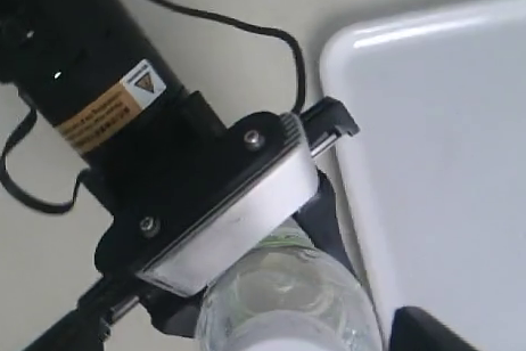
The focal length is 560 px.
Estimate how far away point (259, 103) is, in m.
0.385
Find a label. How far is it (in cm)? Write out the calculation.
Pixel: (141, 87)
Endpoints: (70, 143), (158, 74)
Size in the image = √((158 - 70)² + (143 - 74)²) = 112 px
True size ≈ 4.7 cm
Depth = focal length · true size / size in the image = 560 · 4.7 / 112 = 23.5 cm
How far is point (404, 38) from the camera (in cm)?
38.5
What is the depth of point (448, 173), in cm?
37.1
